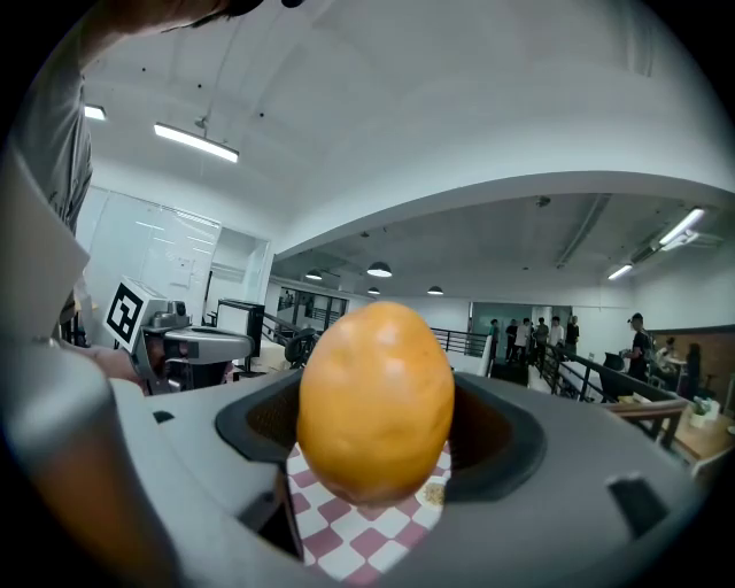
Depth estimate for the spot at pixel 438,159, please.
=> It's 108 cm away.
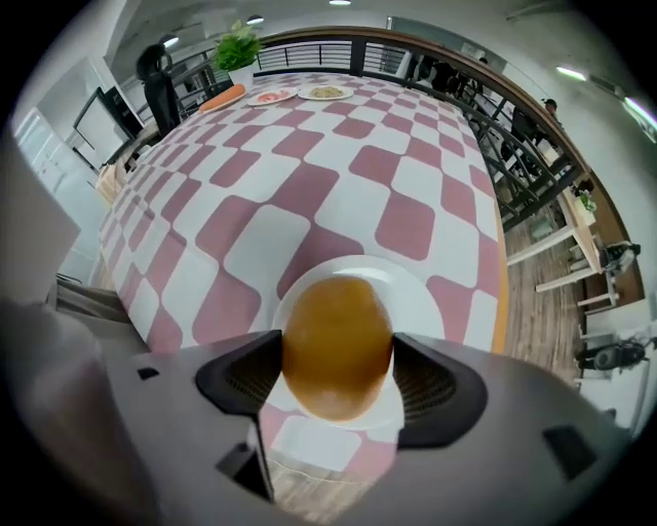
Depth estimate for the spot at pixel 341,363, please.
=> It's 6 cm away.
